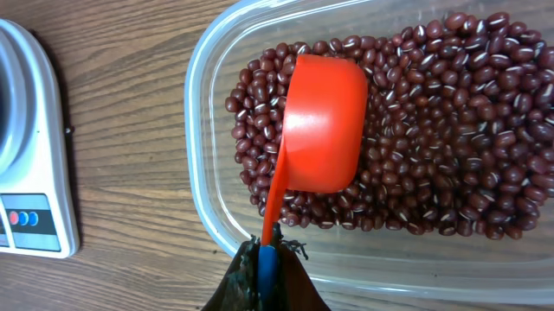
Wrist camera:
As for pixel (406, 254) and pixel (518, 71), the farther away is pixel (406, 254).
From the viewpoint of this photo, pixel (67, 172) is 25.3 centimetres away.
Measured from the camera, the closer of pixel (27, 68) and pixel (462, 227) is pixel (462, 227).
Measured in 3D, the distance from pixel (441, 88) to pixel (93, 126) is 26.2 centimetres.
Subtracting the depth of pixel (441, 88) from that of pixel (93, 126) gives 11.9 centimetres.
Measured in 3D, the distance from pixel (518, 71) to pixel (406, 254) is 10.9 centimetres.
